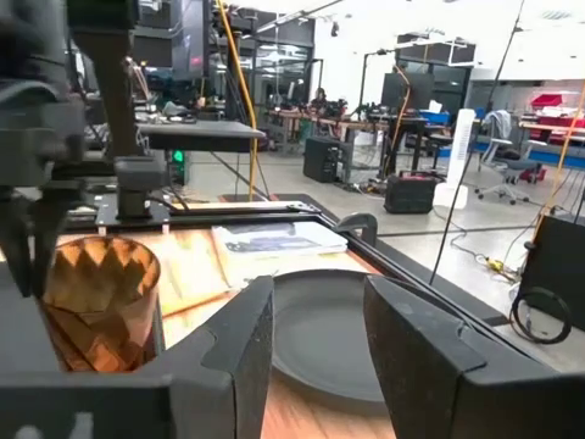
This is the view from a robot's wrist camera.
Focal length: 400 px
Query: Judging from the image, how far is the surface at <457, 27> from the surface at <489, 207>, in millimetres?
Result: About 2506 millimetres, straight-line.
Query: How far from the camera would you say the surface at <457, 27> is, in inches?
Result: Around 207.9 inches.
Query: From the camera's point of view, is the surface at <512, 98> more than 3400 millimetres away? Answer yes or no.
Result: yes
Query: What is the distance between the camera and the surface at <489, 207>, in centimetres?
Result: I'd estimate 469.1 centimetres.
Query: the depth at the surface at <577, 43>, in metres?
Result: It's about 4.773 metres away.
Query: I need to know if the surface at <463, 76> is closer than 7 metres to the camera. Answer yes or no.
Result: yes
